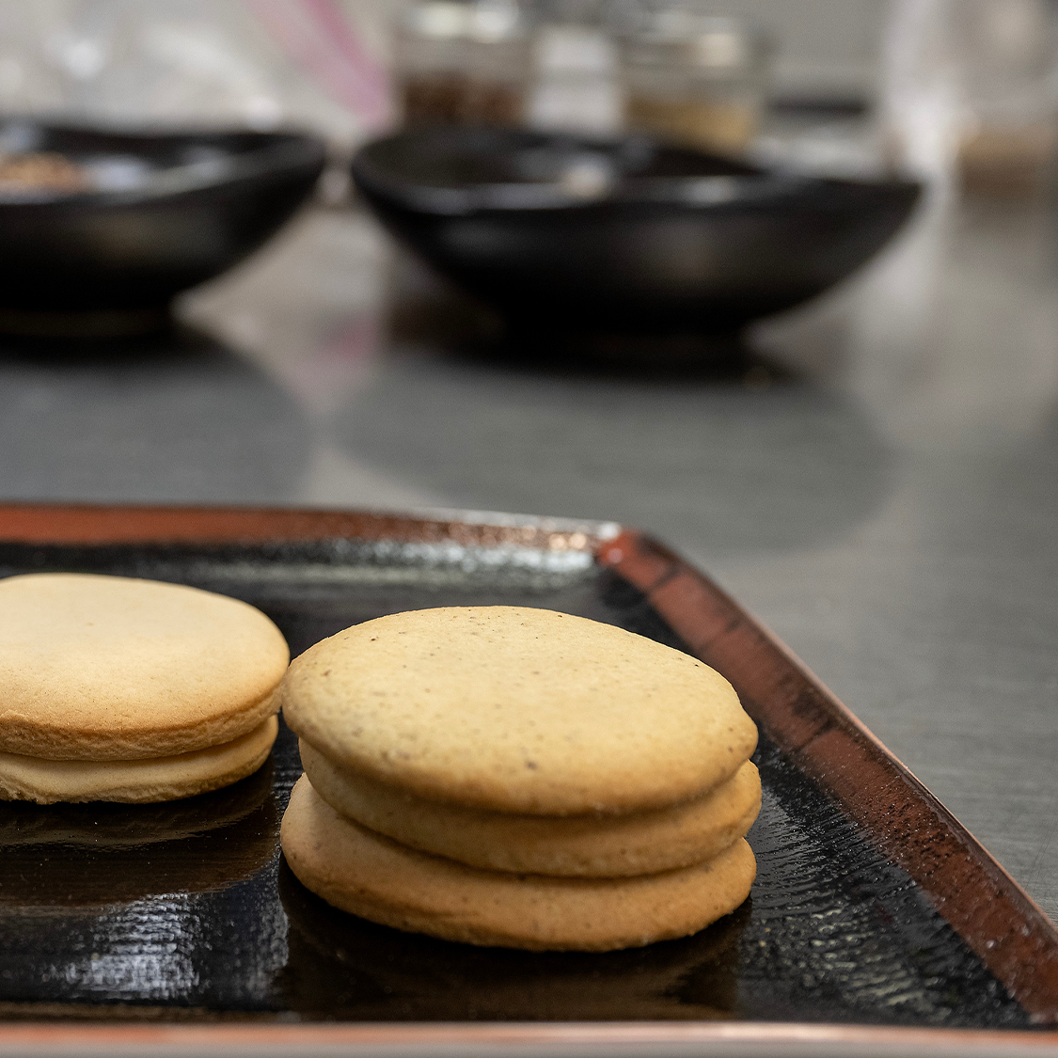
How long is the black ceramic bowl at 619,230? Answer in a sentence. The estimated length of the black ceramic bowl at 619,230 is 141 mm.
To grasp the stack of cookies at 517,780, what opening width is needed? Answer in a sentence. To fit around the stack of cookies at 517,780, the fingers should spread 63 mm.
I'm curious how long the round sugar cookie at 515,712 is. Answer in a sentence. The estimate for the length of the round sugar cookie at 515,712 is 66 mm.
